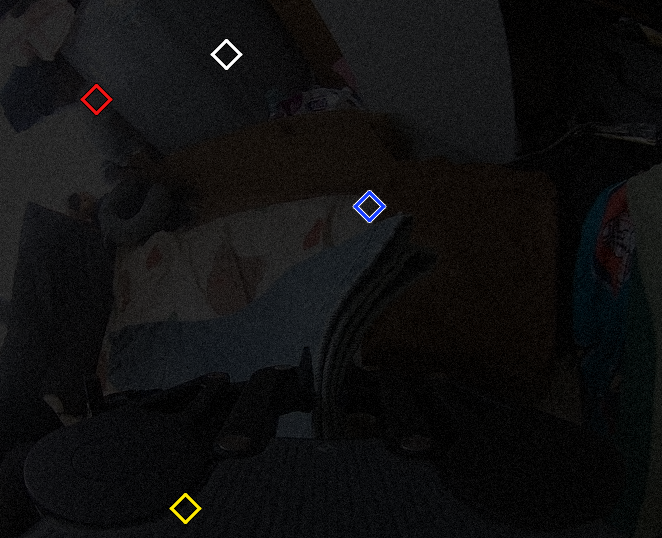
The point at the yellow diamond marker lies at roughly 35 mm from the camera.
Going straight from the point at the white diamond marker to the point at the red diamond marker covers 496 mm.
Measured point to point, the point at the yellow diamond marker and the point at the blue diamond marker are 596 mm apart.
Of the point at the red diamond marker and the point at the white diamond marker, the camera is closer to the point at the white diamond marker.
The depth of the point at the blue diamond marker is 593 mm.
